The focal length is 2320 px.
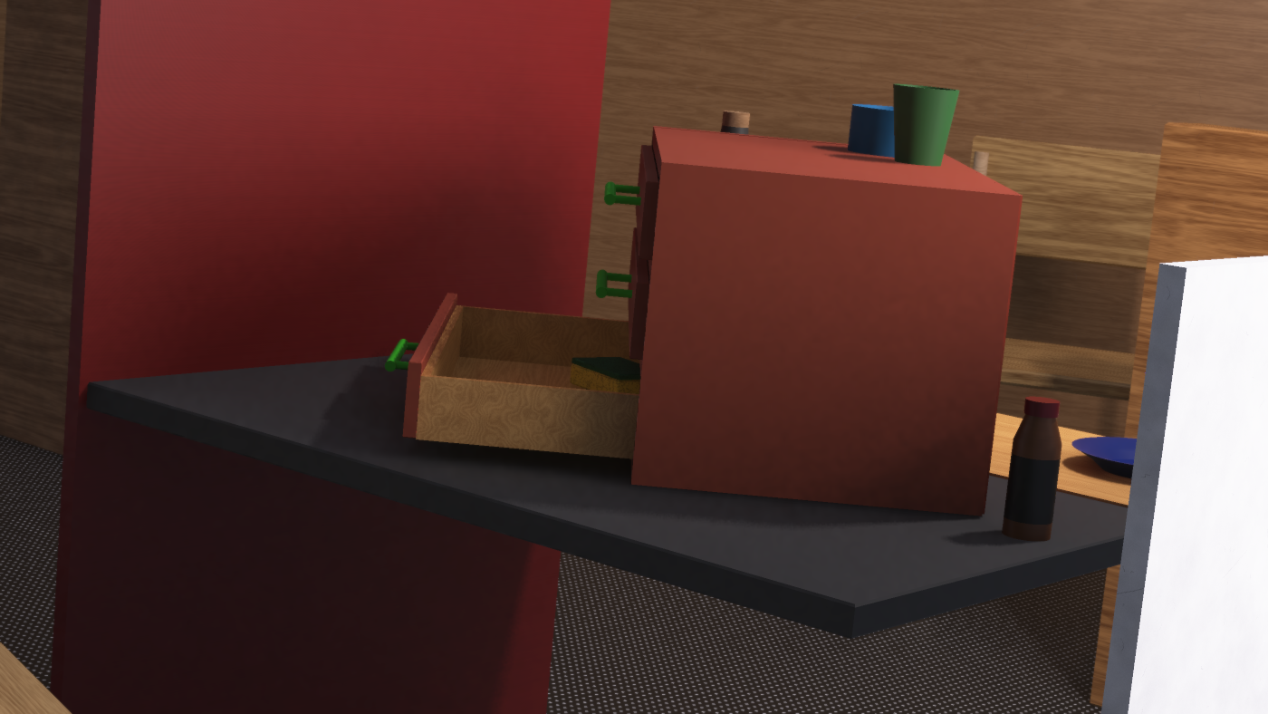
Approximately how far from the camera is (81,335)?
2.317m

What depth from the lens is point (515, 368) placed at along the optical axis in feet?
8.242

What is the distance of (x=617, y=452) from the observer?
2.106 metres

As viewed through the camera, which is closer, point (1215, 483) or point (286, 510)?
point (1215, 483)

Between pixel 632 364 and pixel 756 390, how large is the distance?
384mm

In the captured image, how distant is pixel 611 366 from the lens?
7.914 ft

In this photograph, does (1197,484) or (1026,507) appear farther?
(1026,507)

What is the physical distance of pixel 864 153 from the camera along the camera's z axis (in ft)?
7.931

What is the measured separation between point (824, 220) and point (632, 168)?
3.179 m

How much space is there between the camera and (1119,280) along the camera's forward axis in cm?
498.3

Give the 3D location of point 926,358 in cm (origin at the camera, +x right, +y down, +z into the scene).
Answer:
(26.0, 0.1, 206.5)

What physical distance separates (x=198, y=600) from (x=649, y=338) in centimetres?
70.6

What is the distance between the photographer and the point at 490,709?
290.0cm

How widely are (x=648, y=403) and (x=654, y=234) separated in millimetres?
151

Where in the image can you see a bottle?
(1033, 472)

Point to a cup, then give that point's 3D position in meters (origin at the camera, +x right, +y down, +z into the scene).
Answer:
(922, 122), at (0.287, -0.233, 2.313)

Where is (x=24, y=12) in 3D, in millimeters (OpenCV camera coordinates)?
(-1269, -717, 4827)

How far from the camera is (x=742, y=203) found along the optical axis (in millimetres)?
2042

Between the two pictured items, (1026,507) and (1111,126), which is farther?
(1111,126)
